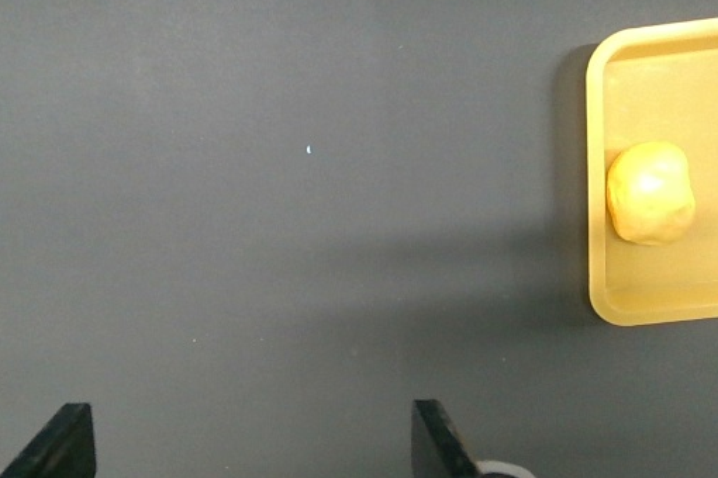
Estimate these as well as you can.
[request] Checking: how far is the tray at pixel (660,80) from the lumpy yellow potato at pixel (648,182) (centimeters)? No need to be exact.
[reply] 10 centimeters
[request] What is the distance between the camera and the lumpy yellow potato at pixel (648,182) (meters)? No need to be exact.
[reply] 0.45 meters
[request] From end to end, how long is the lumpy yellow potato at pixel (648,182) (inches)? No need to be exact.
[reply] 3 inches
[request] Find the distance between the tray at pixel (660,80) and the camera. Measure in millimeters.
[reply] 478 millimeters
